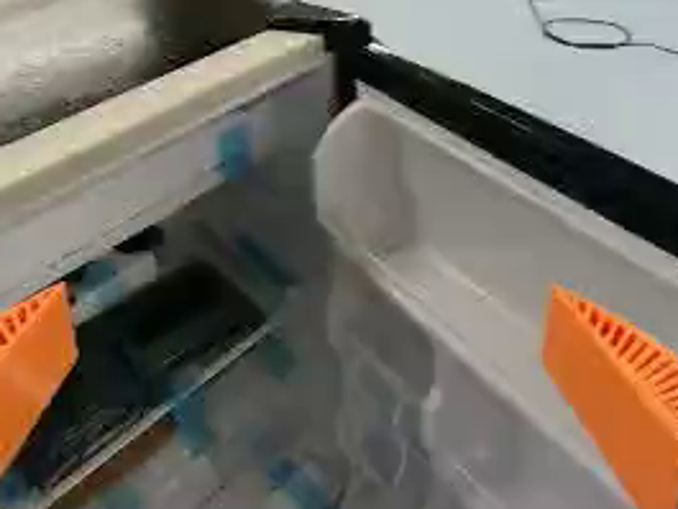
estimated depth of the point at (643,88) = 80.6 inches
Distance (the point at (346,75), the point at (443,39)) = 82.1 inches
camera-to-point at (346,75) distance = 21.0 inches
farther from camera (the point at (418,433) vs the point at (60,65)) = the point at (418,433)
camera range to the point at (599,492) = 19.0 inches
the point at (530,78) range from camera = 84.8 inches
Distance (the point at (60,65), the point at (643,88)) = 80.1 inches
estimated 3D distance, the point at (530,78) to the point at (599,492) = 75.7 inches
